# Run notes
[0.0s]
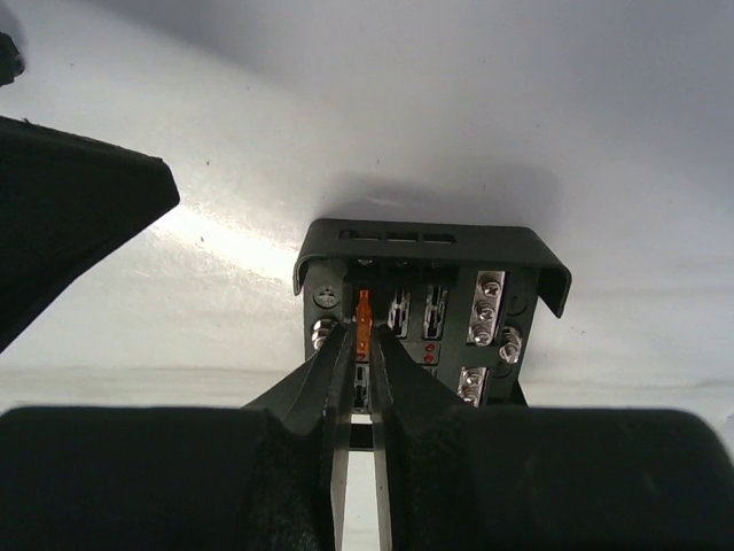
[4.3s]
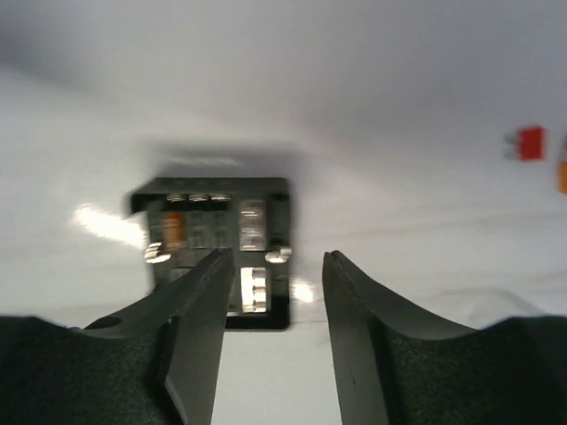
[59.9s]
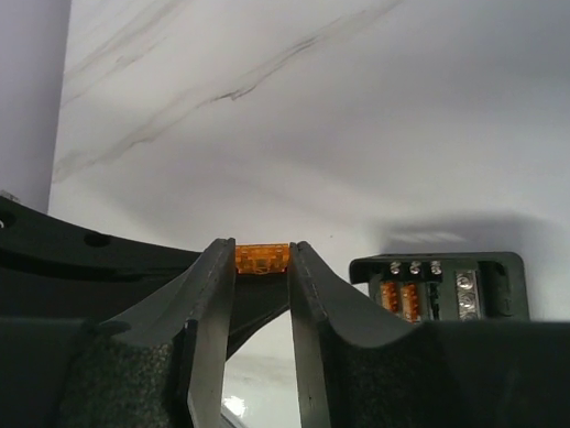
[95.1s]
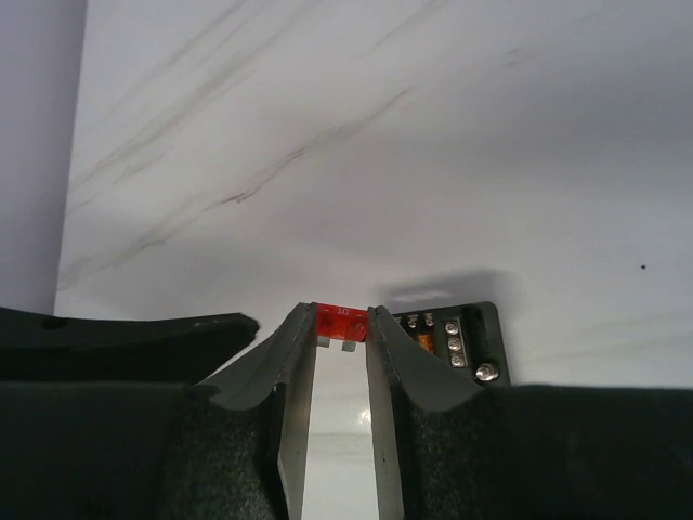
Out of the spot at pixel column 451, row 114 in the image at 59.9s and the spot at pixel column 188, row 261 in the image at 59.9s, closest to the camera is the spot at pixel column 188, row 261 in the image at 59.9s.
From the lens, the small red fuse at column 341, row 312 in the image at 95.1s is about 15 cm away.
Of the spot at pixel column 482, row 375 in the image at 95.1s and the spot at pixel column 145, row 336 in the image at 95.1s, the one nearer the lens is the spot at pixel column 145, row 336 in the image at 95.1s.
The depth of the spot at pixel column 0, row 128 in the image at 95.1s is 58 cm.
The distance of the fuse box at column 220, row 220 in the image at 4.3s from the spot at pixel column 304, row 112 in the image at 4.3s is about 8 cm.
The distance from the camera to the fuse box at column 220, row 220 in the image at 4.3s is 20 cm.
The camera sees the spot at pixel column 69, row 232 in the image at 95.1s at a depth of 63 cm.
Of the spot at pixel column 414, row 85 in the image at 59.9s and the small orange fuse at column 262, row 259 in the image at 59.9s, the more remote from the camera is the spot at pixel column 414, row 85 in the image at 59.9s.
